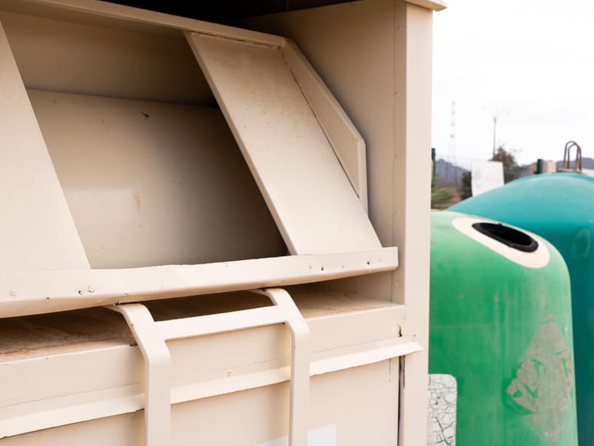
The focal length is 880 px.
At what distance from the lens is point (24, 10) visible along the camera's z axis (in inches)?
63.6

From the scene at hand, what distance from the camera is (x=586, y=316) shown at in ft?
11.4

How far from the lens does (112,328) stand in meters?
1.41

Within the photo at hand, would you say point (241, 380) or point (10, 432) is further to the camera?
point (241, 380)

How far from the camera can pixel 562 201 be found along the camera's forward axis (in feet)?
11.9

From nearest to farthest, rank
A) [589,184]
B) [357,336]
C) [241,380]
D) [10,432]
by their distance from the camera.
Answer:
[10,432] < [241,380] < [357,336] < [589,184]

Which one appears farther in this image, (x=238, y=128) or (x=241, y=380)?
(x=238, y=128)

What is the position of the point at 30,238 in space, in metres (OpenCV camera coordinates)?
(-0.38, 0.02, 1.26)

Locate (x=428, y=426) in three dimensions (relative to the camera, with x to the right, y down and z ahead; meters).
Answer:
(0.37, 0.57, 2.45)

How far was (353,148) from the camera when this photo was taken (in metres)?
1.89

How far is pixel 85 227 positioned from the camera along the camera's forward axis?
1607 mm

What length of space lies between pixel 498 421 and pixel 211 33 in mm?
1414

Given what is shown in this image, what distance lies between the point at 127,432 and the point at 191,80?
95cm

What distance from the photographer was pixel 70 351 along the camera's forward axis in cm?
123

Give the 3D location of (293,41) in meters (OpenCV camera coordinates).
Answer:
(-0.01, -0.43, 2.09)

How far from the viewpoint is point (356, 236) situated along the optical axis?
5.83ft

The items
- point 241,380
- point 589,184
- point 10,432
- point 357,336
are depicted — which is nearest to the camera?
point 10,432

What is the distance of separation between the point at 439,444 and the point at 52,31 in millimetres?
1533

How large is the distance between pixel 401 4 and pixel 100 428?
1080 millimetres

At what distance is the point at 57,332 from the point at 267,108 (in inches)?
27.5

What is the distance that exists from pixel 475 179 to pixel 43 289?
374 cm

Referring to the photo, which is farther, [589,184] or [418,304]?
[589,184]

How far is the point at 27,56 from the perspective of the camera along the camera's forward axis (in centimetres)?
167
